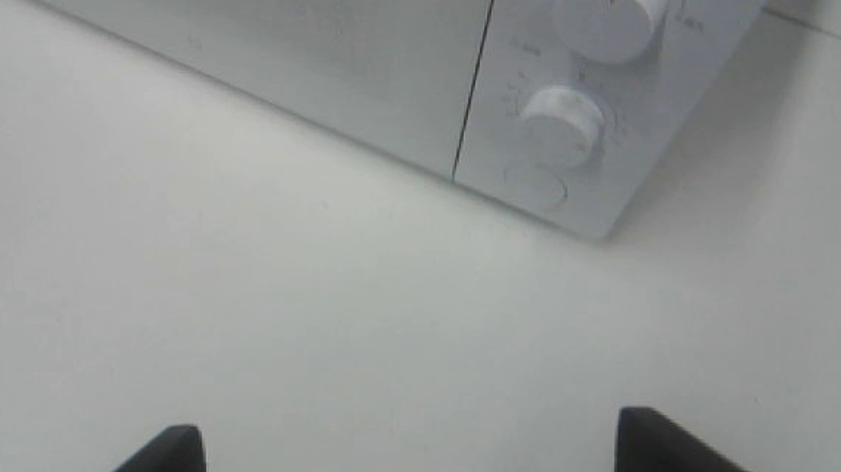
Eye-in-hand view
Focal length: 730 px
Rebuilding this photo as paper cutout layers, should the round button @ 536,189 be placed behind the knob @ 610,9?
yes
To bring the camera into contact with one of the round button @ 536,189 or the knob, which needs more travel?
the round button
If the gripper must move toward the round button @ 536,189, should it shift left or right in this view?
right
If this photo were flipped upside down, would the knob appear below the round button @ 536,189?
yes
